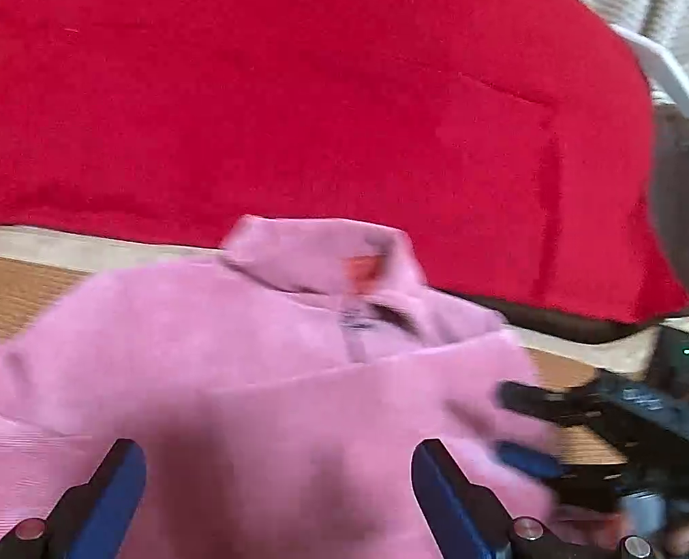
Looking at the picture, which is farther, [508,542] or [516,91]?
[516,91]

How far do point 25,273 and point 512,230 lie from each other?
1.665ft

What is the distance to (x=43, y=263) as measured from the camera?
0.28 metres

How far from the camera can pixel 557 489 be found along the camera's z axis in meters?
0.24

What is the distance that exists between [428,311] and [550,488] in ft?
0.60

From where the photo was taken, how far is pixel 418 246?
1.471 ft

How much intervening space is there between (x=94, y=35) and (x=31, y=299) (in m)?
0.30

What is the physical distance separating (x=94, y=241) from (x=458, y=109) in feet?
1.35

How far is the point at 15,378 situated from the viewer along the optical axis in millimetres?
191

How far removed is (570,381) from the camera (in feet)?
1.33

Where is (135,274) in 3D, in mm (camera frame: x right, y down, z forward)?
(-162, -7, 296)

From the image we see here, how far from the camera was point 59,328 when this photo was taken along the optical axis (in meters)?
0.23

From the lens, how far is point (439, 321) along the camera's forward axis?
361 mm

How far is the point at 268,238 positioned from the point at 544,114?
0.41 metres

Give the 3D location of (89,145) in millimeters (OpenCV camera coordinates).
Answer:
(-246, -144, 346)

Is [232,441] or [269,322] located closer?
[232,441]

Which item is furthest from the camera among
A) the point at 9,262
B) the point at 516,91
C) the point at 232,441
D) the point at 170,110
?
the point at 516,91

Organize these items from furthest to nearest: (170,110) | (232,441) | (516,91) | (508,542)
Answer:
(516,91) > (170,110) > (232,441) > (508,542)

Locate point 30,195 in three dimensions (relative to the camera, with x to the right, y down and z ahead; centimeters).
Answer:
(-30.6, -9.7, 32.4)

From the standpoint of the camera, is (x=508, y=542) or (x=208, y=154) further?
(x=208, y=154)

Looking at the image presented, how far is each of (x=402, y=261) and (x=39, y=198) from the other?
360 mm

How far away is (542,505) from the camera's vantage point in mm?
240

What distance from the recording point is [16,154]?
0.32 metres
